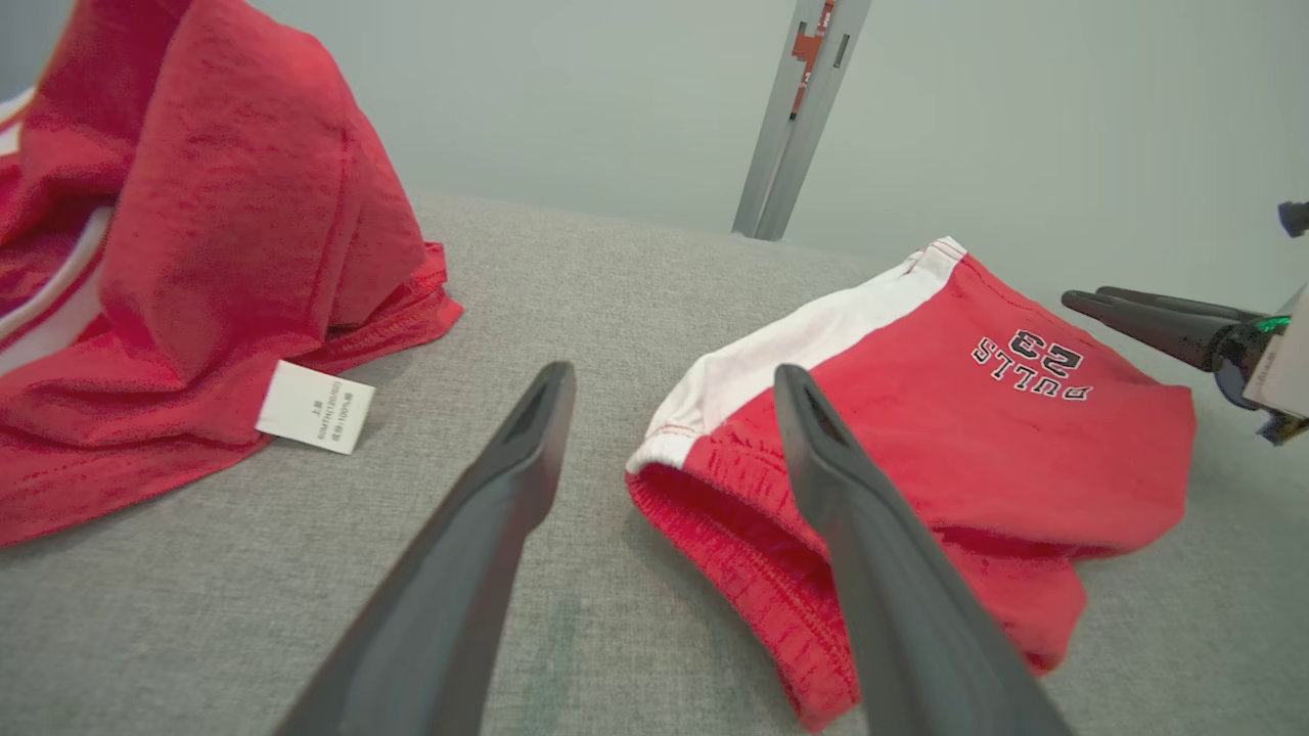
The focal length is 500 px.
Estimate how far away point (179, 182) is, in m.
0.13
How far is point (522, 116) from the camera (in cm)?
60.2
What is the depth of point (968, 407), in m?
0.24
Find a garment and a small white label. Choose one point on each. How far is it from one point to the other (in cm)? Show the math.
Garment: pixel (1025, 435), depth ~ 23.0 cm
Small white label: pixel (315, 402), depth ~ 17.2 cm
Gap in the image plane ~ 29.4 cm
Depth gap = 23.0 - 17.2 = 5.8 cm
Straight-line distance = sqrt(gap in the image plane**2 + depth gap**2) = sqrt(29.4**2 + 5.8**2) = 30.0 cm
